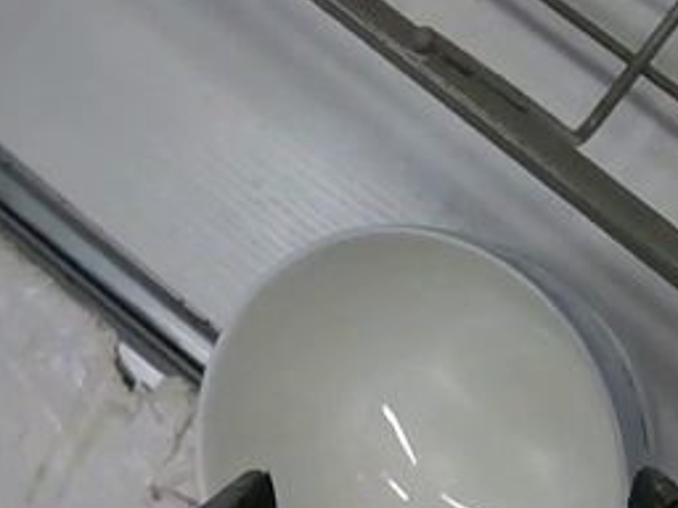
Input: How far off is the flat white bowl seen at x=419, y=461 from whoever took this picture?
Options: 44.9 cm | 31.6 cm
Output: 31.6 cm
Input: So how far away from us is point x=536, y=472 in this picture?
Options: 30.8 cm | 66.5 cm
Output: 30.8 cm
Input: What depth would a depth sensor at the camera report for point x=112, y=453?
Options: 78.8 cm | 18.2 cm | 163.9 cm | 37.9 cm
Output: 37.9 cm
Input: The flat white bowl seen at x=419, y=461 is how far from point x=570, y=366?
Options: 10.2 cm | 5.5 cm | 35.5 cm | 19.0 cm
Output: 5.5 cm
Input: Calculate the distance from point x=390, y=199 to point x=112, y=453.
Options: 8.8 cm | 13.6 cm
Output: 13.6 cm
